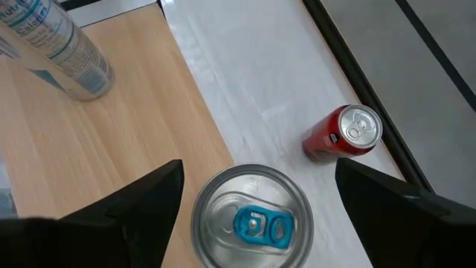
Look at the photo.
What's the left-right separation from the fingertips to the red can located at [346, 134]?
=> Best guess: 11.7 cm right.
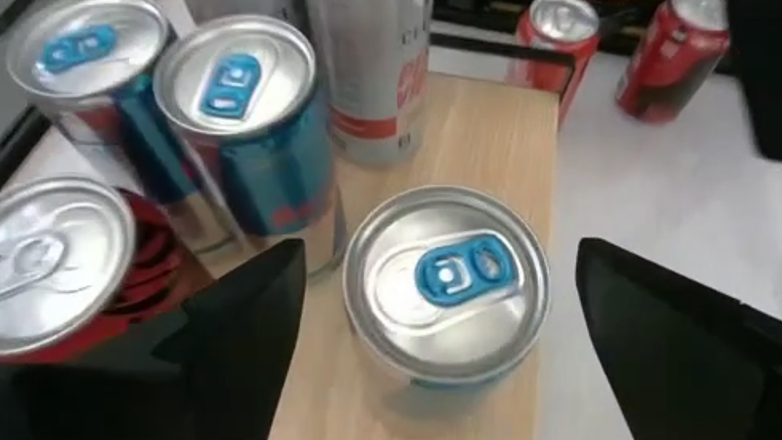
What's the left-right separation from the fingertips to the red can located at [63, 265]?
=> Best guess: 10.1 cm left.
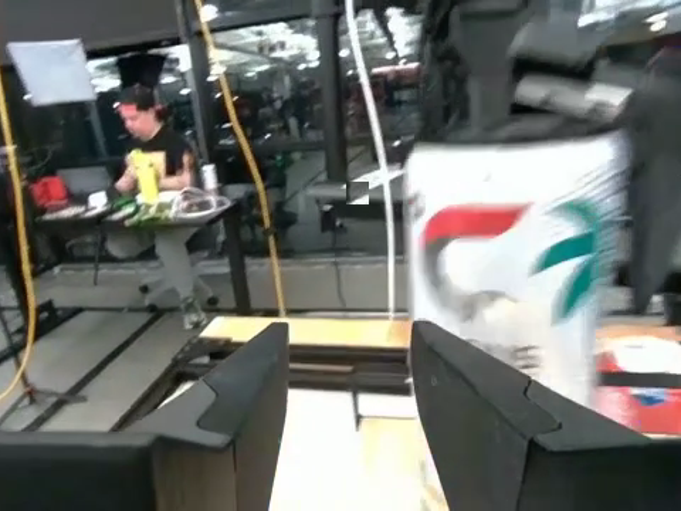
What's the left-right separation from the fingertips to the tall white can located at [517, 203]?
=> Best guess: 4.4 cm right.
